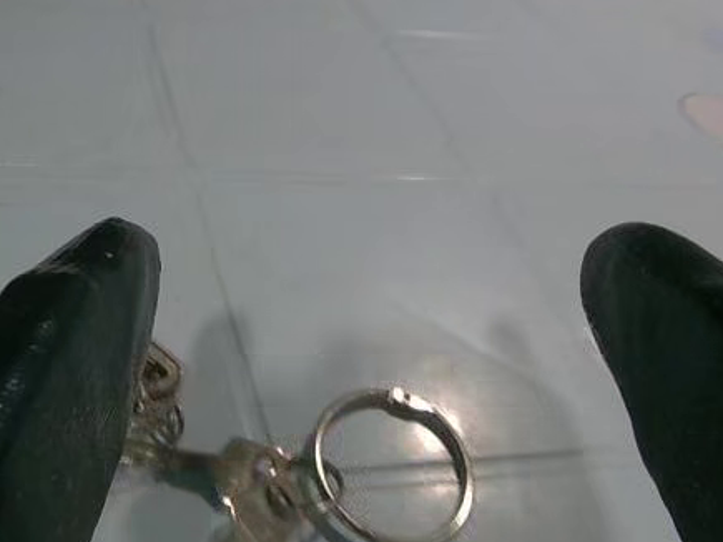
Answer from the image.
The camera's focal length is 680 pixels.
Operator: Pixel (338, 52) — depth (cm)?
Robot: 30.8 cm
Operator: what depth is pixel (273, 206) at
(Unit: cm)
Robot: 22.6 cm
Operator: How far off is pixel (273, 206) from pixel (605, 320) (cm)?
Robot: 14.4 cm
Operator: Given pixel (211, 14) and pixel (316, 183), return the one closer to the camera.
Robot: pixel (316, 183)
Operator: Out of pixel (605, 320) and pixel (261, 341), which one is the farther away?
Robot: pixel (261, 341)
